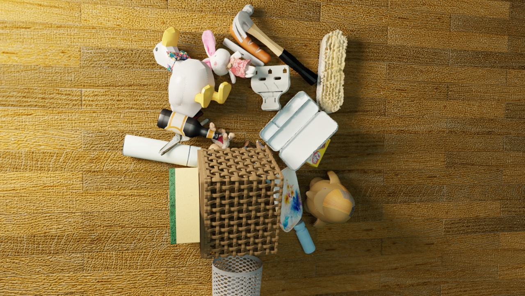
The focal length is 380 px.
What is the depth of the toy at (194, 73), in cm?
111.8
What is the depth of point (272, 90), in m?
1.167
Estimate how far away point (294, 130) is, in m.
1.171
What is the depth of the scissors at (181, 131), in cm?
115.5
